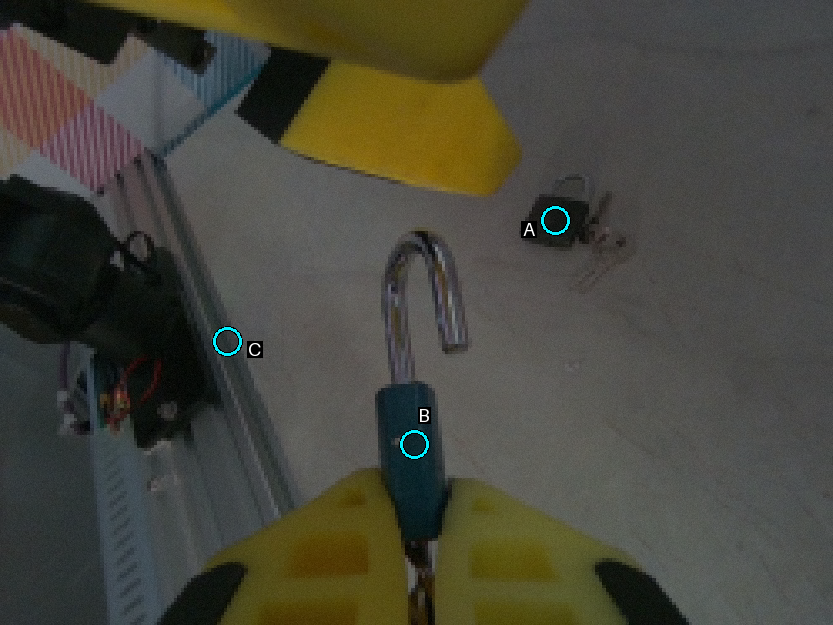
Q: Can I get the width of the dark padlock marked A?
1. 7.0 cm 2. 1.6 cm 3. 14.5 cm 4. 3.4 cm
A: 4. 3.4 cm
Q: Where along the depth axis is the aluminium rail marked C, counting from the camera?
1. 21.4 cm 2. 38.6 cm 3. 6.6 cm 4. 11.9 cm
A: 2. 38.6 cm
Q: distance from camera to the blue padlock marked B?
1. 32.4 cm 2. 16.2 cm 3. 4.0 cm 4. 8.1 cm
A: 4. 8.1 cm
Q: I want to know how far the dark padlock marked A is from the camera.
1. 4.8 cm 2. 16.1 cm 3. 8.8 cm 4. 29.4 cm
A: 4. 29.4 cm
